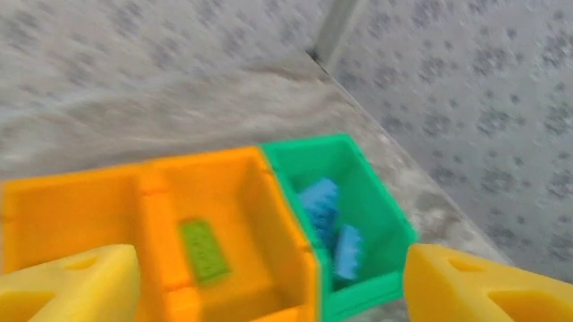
Measure the sideways offset of the green bin at (367,261) from the jaws. I need it in millimeters. No need to be exact. Answer in JSON. Count right as positive.
=> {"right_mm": 110}
Measure the sideways offset of the lime lego at (205,250) from the jaws. I need it in millimeters. No need to be exact. Answer in JSON. Count right as positive.
=> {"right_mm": -65}
how far forward along the approach axis is the green bin at (367,261) relative to the finger tips
I need it in millimeters. No need to be exact. Answer in JSON.
=> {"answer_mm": 283}
